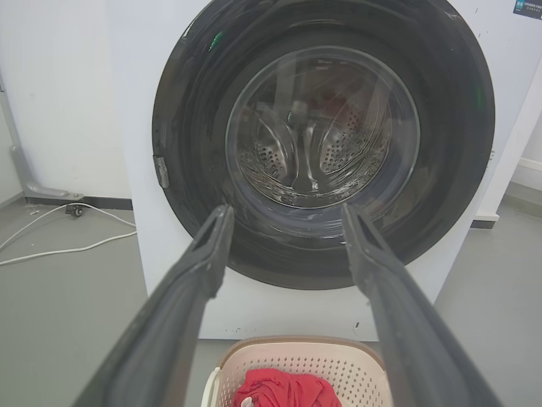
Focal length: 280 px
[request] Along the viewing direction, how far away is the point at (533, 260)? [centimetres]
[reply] about 100.6 centimetres
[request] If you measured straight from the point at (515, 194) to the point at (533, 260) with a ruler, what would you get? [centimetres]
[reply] about 63.5 centimetres
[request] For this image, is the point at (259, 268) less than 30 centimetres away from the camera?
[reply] no
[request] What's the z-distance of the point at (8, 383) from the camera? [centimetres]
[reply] about 57.5 centimetres
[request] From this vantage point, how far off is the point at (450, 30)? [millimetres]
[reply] about 310 millimetres
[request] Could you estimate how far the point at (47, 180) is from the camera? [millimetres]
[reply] about 1117 millimetres
